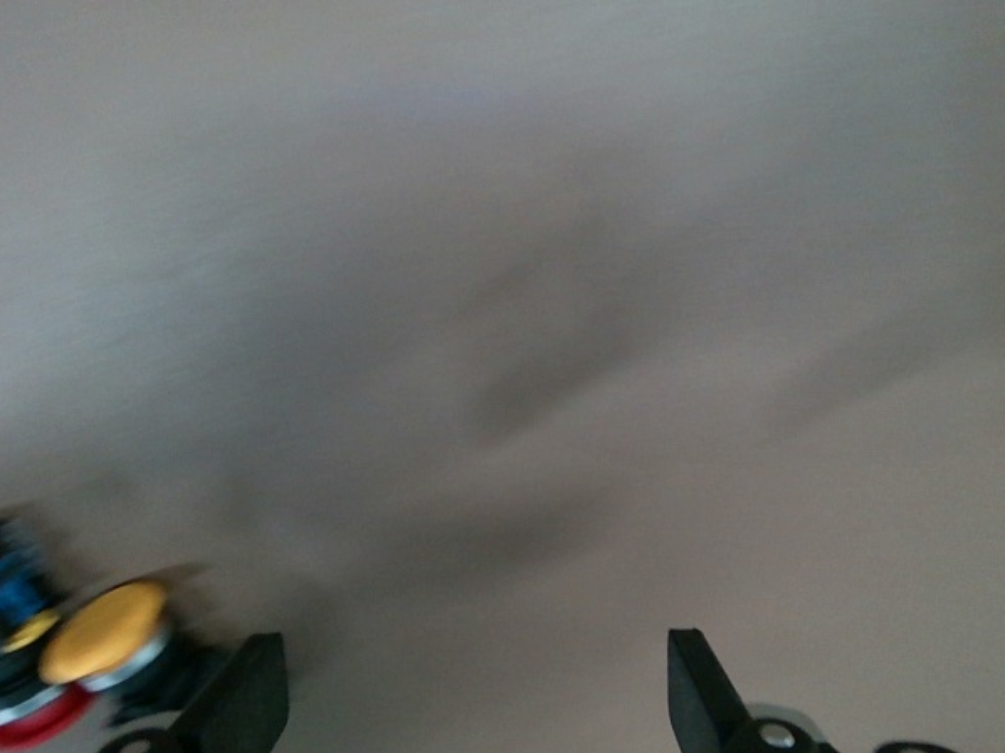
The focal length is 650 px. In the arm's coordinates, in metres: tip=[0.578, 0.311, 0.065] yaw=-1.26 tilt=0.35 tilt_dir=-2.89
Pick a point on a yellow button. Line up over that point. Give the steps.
Yellow button: pixel (118, 622)
Spot straight below the gripper: (490, 489)
Offset right in the image: about -0.129 m
Offset up in the image: about -0.039 m
Image right, in the arm's axes = (cos(yaw), sin(yaw)) = (cos(-1.26), sin(-1.26)) = (0.306, -0.952)
Image up, in the arm's axes = (-sin(yaw), cos(yaw)) = (0.952, 0.306)
Move = offset right * image right + offset up * image up = -0.129 * (0.306, -0.952) + (-0.039) * (0.952, 0.306) = (-0.077, 0.111) m
Target = tip + move = (0.578, 0.311) + (-0.077, 0.111) = (0.501, 0.422) m
Length of the move = sqrt((-0.077)^2 + 0.111^2) = 0.135 m
Lined up already (within 0.02 m)? 0.135 >= 0.02, so no
